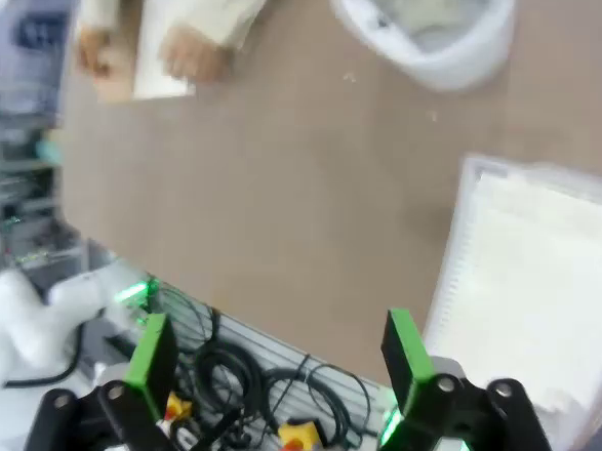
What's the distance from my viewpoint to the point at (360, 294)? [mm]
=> That's 466 mm.
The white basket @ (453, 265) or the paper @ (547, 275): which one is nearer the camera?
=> It looks like the paper is nearer.
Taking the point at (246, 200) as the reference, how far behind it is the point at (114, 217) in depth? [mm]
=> 178 mm.
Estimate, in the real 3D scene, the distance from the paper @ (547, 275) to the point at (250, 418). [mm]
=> approx 724 mm
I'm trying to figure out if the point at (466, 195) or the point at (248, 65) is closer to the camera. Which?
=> The point at (466, 195) is closer.
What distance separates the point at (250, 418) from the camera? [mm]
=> It's about 790 mm away.
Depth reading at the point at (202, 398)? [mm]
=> It's about 859 mm away.
